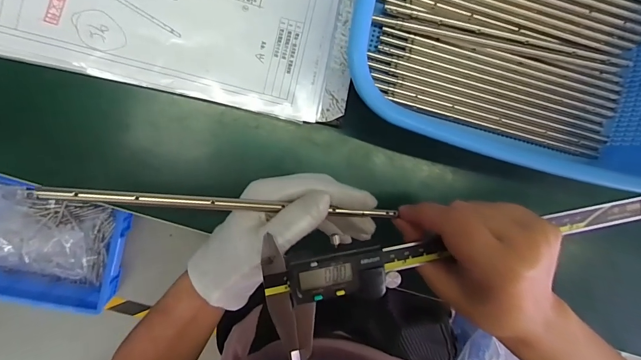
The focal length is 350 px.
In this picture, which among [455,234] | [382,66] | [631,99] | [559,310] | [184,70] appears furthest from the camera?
[631,99]

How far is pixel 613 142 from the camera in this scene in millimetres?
332

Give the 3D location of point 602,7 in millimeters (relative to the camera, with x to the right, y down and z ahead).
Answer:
(236, -146, 308)

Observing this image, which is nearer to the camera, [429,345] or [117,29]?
[117,29]

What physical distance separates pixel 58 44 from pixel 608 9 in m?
0.447

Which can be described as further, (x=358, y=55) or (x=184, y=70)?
(x=184, y=70)

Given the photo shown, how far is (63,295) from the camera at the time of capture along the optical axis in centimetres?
85.1

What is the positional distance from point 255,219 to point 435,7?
23.3cm

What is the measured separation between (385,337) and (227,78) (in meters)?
0.300

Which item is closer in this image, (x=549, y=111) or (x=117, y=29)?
(x=117, y=29)

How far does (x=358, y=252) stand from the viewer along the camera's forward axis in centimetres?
22.1

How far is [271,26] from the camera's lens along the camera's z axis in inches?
11.00

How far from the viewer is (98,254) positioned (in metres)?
0.889

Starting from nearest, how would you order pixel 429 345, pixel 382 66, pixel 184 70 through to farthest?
pixel 184 70 < pixel 382 66 < pixel 429 345

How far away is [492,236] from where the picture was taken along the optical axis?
0.202 m

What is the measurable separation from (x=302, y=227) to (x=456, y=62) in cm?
20.9

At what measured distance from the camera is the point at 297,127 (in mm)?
295

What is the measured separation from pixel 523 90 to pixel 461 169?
8.8 cm

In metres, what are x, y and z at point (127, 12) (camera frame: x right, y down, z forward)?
(-0.151, -0.131, 0.259)

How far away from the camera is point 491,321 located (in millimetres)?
223

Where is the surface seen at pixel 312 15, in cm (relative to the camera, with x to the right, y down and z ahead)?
(-0.8, -13.5, 28.3)

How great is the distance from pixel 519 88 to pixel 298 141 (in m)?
0.201

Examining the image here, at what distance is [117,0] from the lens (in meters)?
0.258
